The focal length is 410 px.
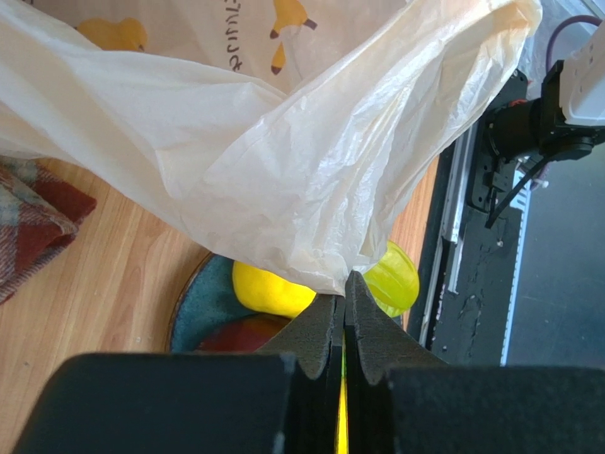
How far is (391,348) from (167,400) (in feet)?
0.185

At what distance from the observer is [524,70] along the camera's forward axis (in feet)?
1.689

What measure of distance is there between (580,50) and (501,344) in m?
0.332

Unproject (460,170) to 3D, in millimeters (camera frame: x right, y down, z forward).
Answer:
(185, -66, 461)

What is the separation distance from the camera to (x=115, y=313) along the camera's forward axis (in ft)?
0.993

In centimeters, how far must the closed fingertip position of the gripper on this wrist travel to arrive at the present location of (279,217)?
4.3

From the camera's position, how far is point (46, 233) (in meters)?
0.244

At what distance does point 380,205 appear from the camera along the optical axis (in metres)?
0.128

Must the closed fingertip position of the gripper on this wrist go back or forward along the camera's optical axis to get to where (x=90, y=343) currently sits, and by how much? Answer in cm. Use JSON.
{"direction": "forward", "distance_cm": 14.7}

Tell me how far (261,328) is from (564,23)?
2.030 feet

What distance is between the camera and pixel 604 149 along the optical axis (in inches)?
23.91

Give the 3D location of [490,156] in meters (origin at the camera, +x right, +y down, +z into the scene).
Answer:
(0.229, -0.086, 0.475)

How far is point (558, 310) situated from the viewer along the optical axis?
534 mm

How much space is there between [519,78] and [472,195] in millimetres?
181

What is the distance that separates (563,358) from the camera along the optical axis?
0.539 m

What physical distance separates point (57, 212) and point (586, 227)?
2.161 feet

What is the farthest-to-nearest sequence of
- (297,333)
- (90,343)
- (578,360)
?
(578,360)
(90,343)
(297,333)

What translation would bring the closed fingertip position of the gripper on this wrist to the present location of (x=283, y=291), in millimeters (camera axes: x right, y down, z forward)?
(-28, 23, 130)

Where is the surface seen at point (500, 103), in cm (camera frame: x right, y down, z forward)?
(24.7, -15.4, 48.5)

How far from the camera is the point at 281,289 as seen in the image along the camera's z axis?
0.911 feet

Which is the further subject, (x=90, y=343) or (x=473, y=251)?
(x=473, y=251)

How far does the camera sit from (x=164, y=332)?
316mm

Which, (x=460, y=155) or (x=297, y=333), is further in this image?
(x=460, y=155)

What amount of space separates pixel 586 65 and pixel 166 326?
38.6 centimetres

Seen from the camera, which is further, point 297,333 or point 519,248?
point 519,248

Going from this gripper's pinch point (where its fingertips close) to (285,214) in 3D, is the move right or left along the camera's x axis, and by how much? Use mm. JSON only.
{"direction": "left", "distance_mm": 20}

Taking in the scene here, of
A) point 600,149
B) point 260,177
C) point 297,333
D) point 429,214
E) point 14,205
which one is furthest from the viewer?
point 600,149
